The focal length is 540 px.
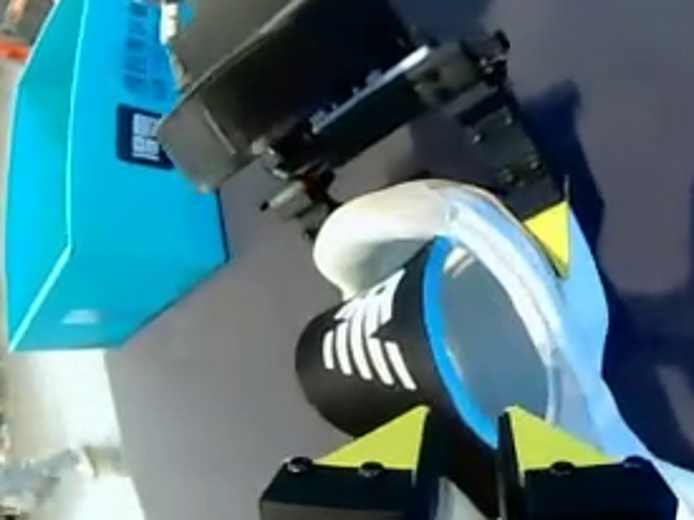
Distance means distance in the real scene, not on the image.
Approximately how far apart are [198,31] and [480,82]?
10.8 cm

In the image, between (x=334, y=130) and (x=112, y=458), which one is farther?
(x=112, y=458)

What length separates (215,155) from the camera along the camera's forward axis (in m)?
0.148

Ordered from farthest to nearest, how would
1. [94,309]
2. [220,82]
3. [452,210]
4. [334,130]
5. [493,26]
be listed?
[94,309] → [493,26] → [334,130] → [452,210] → [220,82]

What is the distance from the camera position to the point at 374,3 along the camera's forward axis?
7.38 inches

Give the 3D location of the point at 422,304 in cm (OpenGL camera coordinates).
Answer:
(2.2, -1.3, -15.2)

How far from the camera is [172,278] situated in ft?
1.473

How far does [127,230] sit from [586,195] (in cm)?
31.8

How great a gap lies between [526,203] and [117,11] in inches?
17.07

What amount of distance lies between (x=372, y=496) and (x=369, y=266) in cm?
12.5

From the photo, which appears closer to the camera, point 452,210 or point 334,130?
point 452,210

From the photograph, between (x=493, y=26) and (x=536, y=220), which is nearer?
(x=536, y=220)

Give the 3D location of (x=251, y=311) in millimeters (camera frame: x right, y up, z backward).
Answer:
(-77, -41, -420)

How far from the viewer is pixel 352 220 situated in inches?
7.34

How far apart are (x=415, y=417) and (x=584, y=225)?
0.170 meters

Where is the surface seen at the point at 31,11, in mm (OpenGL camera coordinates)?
(-2109, 1446, -2698)

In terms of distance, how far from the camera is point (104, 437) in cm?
278.9

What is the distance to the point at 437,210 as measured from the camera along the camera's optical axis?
183 millimetres

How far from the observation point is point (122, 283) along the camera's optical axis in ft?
1.409

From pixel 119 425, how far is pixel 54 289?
295 mm

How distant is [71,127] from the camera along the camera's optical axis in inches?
14.58

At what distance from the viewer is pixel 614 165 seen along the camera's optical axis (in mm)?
230

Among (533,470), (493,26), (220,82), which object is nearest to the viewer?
(533,470)
